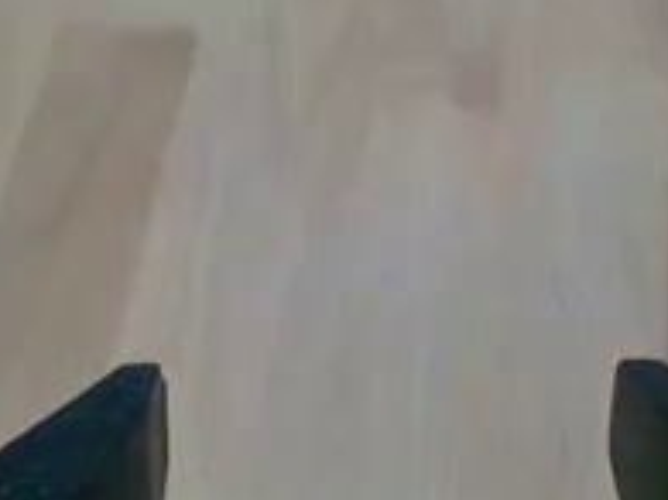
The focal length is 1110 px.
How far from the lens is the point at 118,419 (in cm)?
9.0

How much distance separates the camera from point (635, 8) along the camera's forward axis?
31.7cm

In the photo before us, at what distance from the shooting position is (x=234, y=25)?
338 millimetres

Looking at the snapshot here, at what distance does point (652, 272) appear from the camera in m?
0.28

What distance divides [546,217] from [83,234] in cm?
12.7

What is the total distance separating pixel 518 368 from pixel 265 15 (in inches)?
5.35

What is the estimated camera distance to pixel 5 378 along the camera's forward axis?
0.962 feet

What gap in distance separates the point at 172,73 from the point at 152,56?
1.0 centimetres

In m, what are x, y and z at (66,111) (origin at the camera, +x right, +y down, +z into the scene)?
(-0.081, -0.042, 0.332)

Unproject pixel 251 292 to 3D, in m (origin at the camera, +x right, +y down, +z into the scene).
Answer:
(-0.022, 0.011, 0.294)

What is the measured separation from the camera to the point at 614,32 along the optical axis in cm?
31.4

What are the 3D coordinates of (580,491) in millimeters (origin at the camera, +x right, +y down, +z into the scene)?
(56, 55, 257)

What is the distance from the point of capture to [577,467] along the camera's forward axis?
26.0cm

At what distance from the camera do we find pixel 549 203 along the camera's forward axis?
29.2cm

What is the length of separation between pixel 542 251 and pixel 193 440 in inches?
3.95

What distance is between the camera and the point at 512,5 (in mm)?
324

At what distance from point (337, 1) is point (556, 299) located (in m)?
0.12
